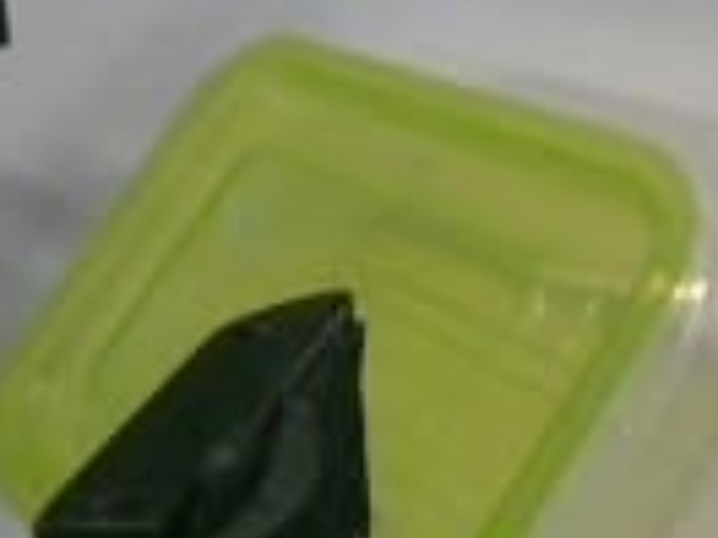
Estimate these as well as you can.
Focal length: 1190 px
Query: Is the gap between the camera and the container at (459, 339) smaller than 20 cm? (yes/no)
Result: no
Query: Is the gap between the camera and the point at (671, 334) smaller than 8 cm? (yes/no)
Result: no
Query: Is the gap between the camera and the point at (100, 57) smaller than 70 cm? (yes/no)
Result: yes
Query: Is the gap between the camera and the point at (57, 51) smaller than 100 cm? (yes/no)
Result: yes
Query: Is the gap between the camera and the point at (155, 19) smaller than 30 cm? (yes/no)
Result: no
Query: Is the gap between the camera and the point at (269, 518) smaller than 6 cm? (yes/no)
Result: no
